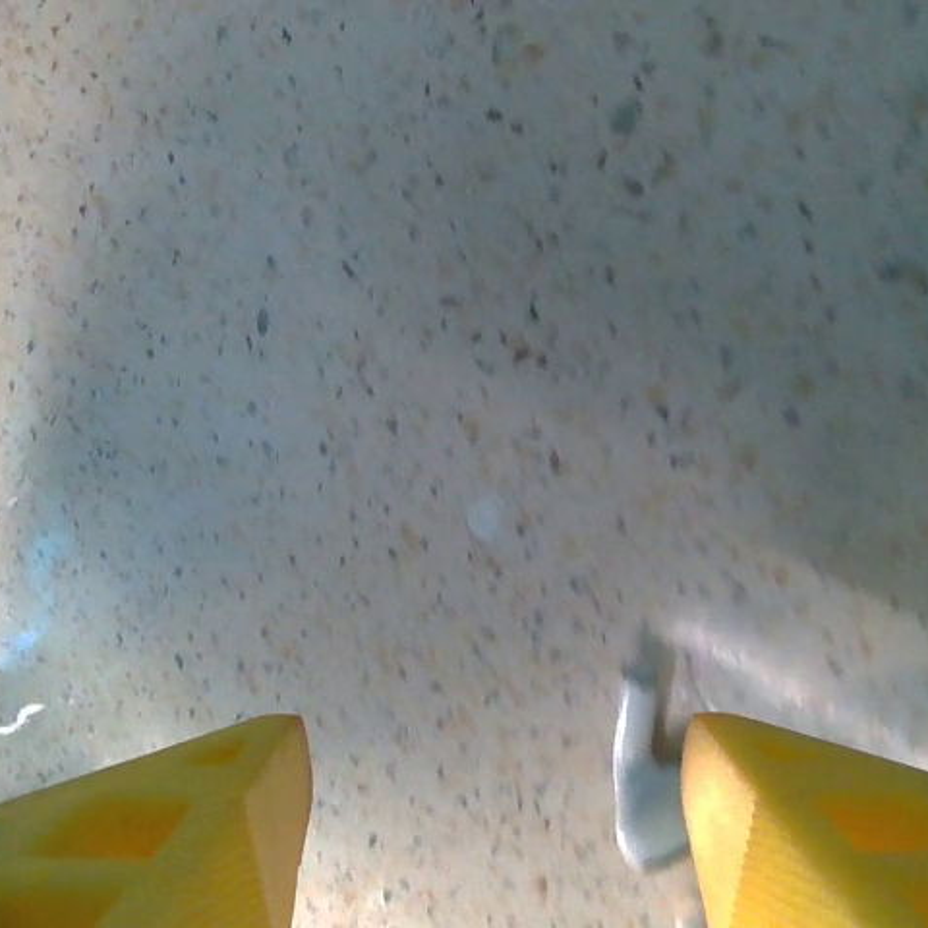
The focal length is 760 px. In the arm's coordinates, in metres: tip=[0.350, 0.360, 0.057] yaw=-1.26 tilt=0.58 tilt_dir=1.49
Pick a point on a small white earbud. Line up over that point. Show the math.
Small white earbud: pixel (646, 764)
Where the gripper would land: (629, 617)
Gap right in the image ≈ 0.003 m
Gap up in the image ≈ -0.028 m
Image right, in the arm's axes = (cos(yaw), sin(yaw)) = (cos(-1.26), sin(-1.26)) = (0.306, -0.952)
Image up, in the arm's axes = (-sin(yaw), cos(yaw)) = (0.952, 0.306)
Move = gap right × image right + gap up × image up = 0.003 × (0.306, -0.952) + (-0.028) × (0.952, 0.306) = (-0.026, -0.011) m
Goal = tip + move = (0.350, 0.360) + (-0.026, -0.011) = (0.324, 0.349) m
Length of the move = √((-0.026)² + (-0.011)²) = 0.028 m
Lined up to begin with (within 0.02 m)? 0.028 ≥ 0.02, so no
